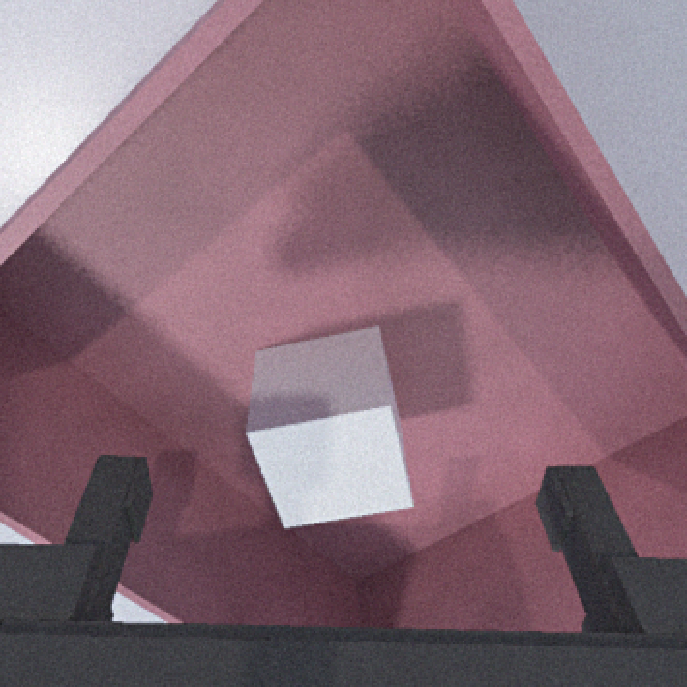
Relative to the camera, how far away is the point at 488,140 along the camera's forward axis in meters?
0.201

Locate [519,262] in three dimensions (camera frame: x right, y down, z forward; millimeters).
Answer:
(58, -26, 224)

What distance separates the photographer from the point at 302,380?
0.218 m

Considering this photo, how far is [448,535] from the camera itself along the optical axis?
30.0 centimetres

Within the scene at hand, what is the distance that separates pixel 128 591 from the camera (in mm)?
201

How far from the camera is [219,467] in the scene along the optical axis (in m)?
0.271

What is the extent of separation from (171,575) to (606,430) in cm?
17.5

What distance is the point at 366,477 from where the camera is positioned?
214 mm

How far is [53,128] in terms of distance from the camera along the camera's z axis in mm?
196

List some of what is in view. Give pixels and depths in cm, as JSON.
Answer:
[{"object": "block", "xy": [328, 428], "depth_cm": 20.2}, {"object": "bin", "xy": [326, 233], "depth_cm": 21.5}]

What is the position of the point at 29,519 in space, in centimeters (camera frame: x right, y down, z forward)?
(-9.1, 5.1, 18.6)

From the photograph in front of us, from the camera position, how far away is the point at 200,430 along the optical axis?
0.260 meters
